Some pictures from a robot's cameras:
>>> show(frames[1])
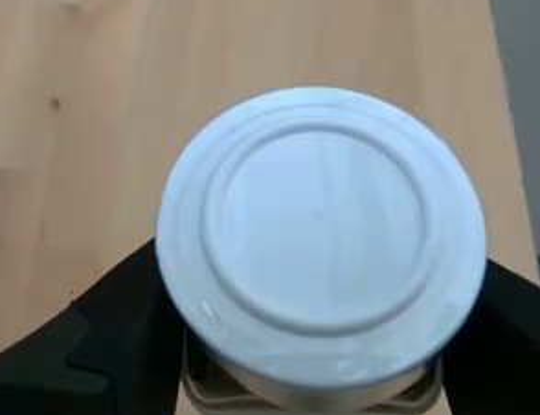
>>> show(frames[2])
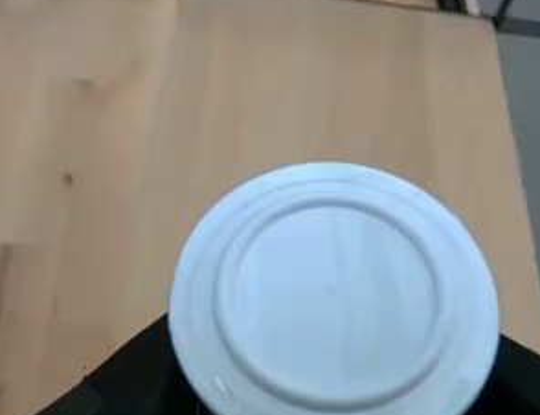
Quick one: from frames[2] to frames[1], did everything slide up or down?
up
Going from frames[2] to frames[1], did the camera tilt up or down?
down
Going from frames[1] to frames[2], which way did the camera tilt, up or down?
up
